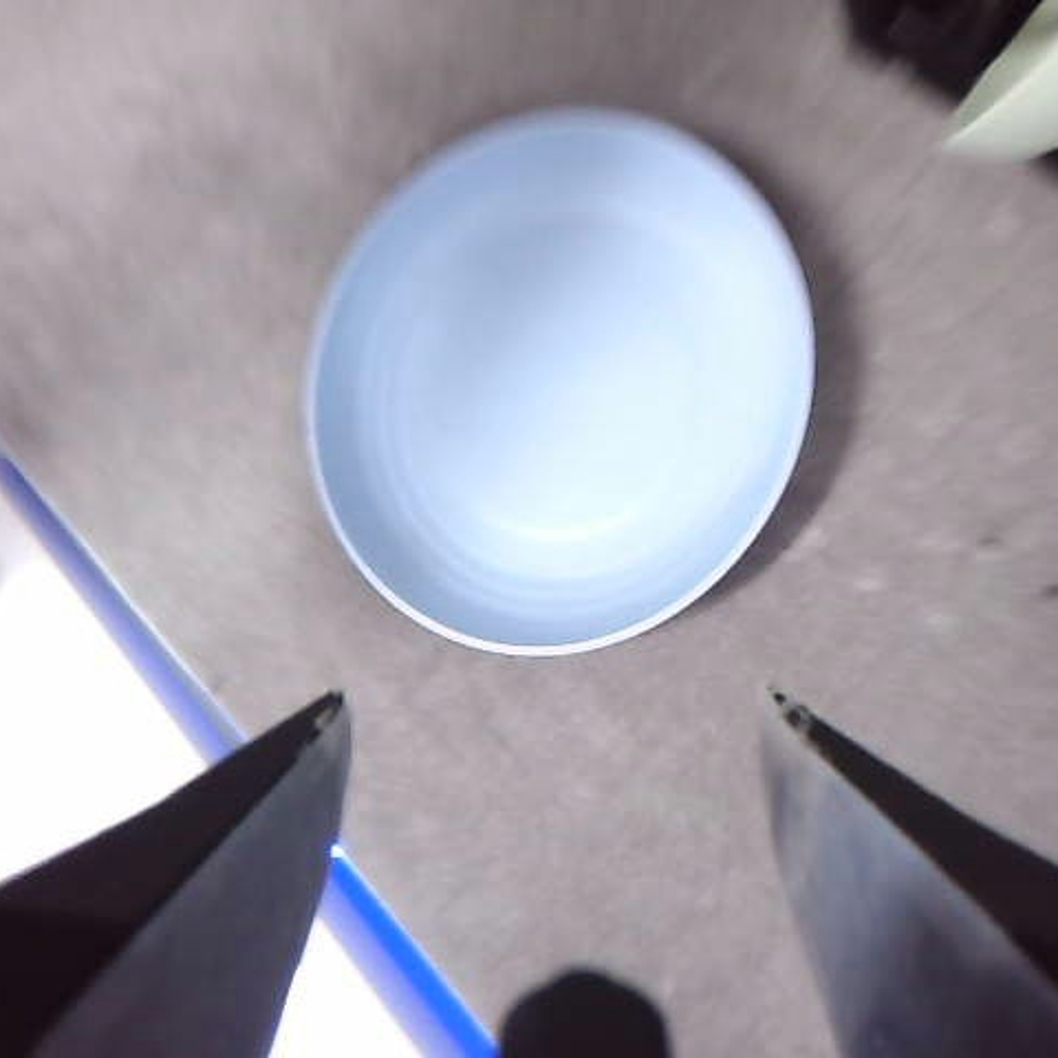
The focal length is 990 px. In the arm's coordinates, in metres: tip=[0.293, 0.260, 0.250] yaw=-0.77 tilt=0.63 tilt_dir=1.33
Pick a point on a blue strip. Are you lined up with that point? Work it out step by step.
Blue strip: pixel (181, 686)
Going straight down, the gripper lands at: (789, 705)
Offset right in the picture: about -0.264 m
Offset up in the picture: about 0.004 m
Picture right, in the arm's axes = (cos(yaw), sin(yaw)) = (cos(-0.77), sin(-0.77)) = (0.718, -0.696)
Picture up, in the arm's axes = (-sin(yaw), cos(yaw)) = (0.696, 0.718)
Move = offset right * picture right + offset up * picture up = -0.264 * (0.718, -0.696) + 0.004 * (0.696, 0.718) = (-0.187, 0.187) m
Target = tip + move = (0.293, 0.260) + (-0.187, 0.187) = (0.106, 0.447) m
Length of the move = sqrt((-0.187)^2 + 0.187^2) = 0.264 m
Lined up (within 0.02 m)? 0.264 >= 0.02, so no
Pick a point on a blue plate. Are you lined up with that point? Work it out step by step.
Blue plate: pixel (558, 375)
Going straight down, the gripper lands at: (789, 705)
Offset right in the picture: about -0.084 m
Offset up in the picture: about 0.124 m
Picture right, in the arm's axes = (cos(yaw), sin(yaw)) = (cos(-0.77), sin(-0.77)) = (0.718, -0.696)
Picture up, in the arm's axes = (-sin(yaw), cos(yaw)) = (0.696, 0.718)
Move = offset right * picture right + offset up * picture up = -0.084 * (0.718, -0.696) + 0.124 * (0.696, 0.718) = (0.026, 0.147) m
Target = tip + move = (0.293, 0.260) + (0.026, 0.147) = (0.319, 0.407) m
Length of the move = sqrt(0.026^2 + 0.147^2) = 0.149 m
Lined up (within 0.02 m)? 0.149 >= 0.02, so no
